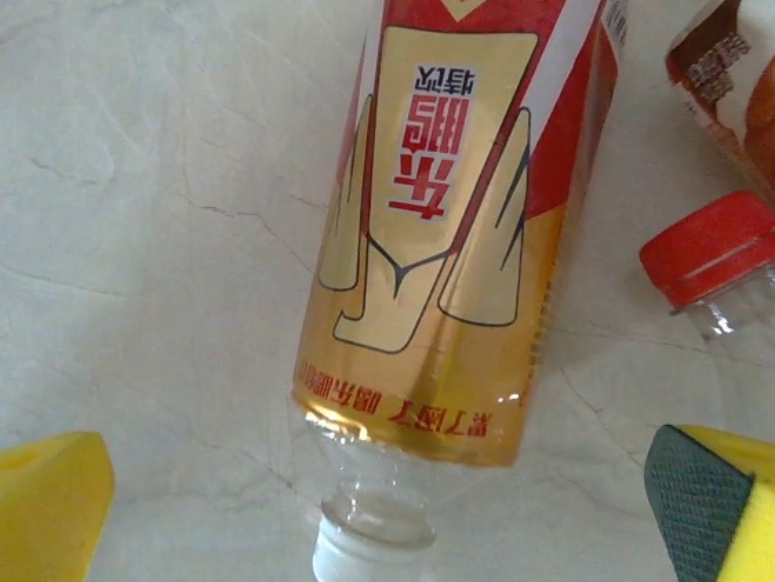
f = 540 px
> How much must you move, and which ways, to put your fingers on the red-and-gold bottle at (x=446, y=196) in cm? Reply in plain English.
Along the gripper's own axes, the red-and-gold bottle at (x=446, y=196) is offset from the fingertips by 1.6 centimeters to the right, 2.9 centimeters up and 4.9 centimeters forward.
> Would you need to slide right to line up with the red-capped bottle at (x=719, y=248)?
yes
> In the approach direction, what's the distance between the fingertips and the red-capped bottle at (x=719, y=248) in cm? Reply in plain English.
Depth-wise, along the approach, the red-capped bottle at (x=719, y=248) lies in front of the fingers by 4.1 centimeters.
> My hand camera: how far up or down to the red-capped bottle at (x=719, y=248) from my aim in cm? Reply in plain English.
On the wrist cam picture, the red-capped bottle at (x=719, y=248) is away from where the fingers aim, vertically, by 2.0 centimeters up.
